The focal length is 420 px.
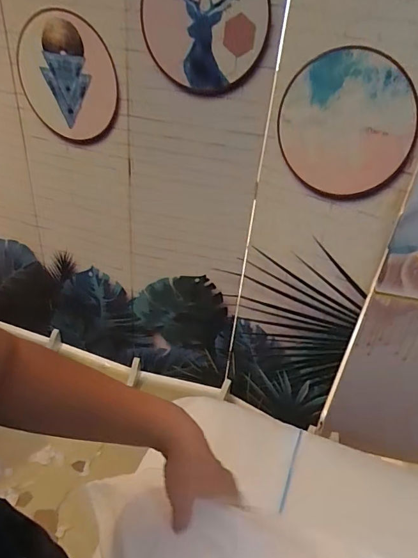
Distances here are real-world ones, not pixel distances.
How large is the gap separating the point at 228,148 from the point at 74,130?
438mm

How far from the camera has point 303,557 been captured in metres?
0.46

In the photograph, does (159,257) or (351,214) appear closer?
(351,214)

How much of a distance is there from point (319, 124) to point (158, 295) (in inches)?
29.44

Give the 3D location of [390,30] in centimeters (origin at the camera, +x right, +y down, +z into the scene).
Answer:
(38.1, -52.0, 90.3)

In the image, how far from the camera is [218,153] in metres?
1.20

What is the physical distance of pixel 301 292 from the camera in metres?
1.28

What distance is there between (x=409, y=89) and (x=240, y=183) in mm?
477

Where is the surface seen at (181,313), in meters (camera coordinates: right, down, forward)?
(-0.097, 0.123, 1.494)

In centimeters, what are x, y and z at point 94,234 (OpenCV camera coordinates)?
(-37.7, -14.6, 138.7)

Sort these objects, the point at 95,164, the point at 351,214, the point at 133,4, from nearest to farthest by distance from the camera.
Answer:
the point at 133,4 → the point at 351,214 → the point at 95,164

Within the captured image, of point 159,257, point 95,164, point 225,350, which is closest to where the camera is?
point 95,164

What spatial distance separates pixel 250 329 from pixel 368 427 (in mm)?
526

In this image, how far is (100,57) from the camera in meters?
1.06

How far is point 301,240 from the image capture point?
1.22 m

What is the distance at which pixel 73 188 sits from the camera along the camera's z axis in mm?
1297

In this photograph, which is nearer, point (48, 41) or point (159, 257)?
point (48, 41)

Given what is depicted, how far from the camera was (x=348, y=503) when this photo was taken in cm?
92.1

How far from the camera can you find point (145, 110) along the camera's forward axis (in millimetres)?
1128

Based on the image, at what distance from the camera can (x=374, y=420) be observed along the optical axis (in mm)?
1416

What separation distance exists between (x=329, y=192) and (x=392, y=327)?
1.338 feet

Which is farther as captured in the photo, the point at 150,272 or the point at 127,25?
the point at 150,272

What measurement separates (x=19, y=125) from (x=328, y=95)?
2.815 feet
